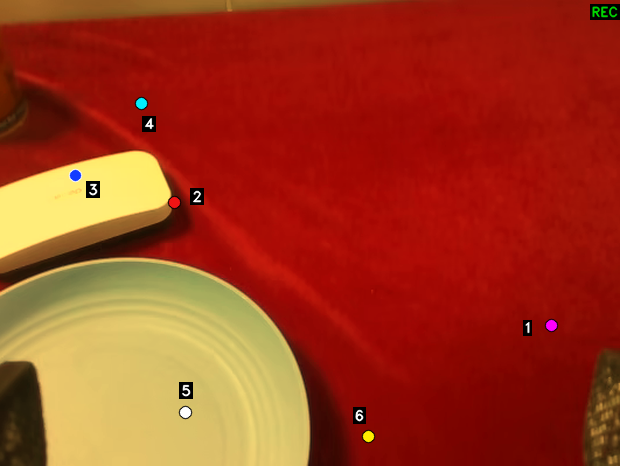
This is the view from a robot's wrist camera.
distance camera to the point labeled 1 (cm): 43.2
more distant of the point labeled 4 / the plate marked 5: point labeled 4
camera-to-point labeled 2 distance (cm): 49.9
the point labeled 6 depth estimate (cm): 38.7
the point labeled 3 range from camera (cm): 47.3
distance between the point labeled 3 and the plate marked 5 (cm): 18.1
